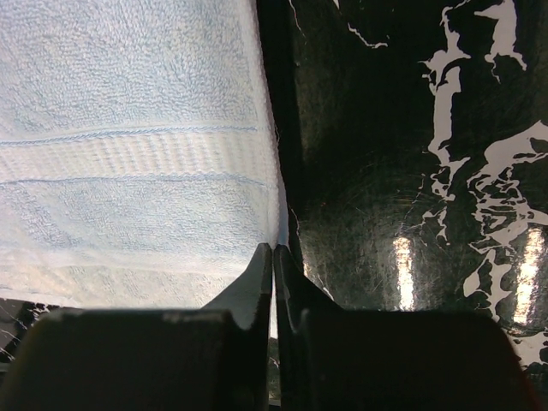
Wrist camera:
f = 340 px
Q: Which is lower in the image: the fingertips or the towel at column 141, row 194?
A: the fingertips
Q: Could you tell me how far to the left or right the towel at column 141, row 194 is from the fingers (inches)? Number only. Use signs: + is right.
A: -2.7
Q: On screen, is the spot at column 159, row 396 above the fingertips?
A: no
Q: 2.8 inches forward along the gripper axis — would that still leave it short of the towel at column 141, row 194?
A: no
